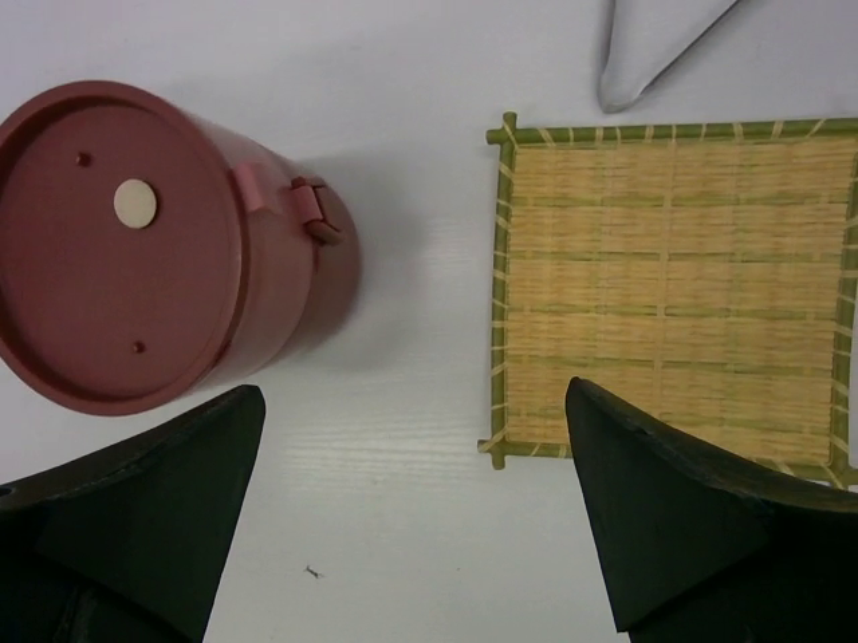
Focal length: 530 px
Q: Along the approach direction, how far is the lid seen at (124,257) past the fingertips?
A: 9.4 cm forward.
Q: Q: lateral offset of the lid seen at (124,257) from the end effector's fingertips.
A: Around 13.2 cm left.
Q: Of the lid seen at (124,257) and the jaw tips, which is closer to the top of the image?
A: The lid seen at (124,257) is nearer the top of the image than the jaw tips.
